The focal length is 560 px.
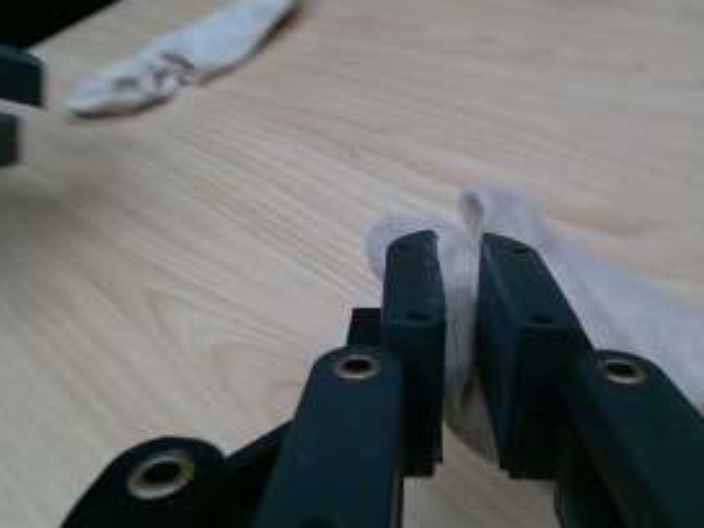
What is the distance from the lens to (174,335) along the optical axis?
0.713 ft

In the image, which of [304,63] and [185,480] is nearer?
[185,480]

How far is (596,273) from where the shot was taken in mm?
164

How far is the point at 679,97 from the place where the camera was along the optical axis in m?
0.24

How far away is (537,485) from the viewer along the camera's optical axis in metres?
0.15

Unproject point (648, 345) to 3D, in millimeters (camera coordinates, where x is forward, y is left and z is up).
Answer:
(141, -78, -22)

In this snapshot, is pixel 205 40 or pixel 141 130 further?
pixel 205 40

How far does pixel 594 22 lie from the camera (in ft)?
0.97

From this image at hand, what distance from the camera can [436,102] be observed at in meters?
0.28

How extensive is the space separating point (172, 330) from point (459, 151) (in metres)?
0.14

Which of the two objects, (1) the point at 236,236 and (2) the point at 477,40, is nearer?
(1) the point at 236,236

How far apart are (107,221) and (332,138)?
114mm

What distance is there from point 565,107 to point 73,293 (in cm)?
23.1

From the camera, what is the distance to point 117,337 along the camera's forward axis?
0.22 metres

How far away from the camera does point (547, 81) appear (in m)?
0.27

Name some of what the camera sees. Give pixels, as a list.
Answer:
- beige sock (588, 306)

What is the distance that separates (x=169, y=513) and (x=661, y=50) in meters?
0.30

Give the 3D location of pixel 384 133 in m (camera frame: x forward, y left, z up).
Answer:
(0.272, -0.016, 0.063)
